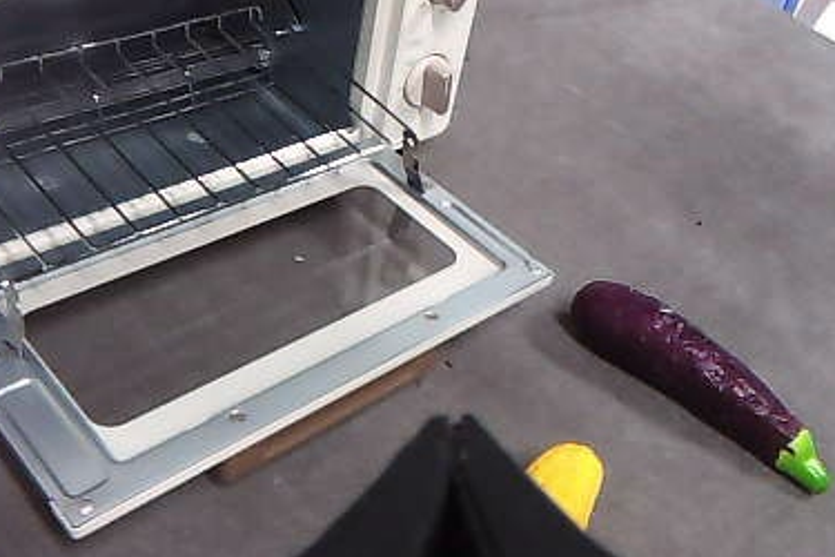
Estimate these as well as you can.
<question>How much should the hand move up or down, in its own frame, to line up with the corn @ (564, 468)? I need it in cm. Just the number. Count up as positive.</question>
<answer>-19.5</answer>
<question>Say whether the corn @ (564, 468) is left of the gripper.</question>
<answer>No.</answer>
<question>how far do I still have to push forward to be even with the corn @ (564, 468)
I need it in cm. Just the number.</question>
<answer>30.6</answer>
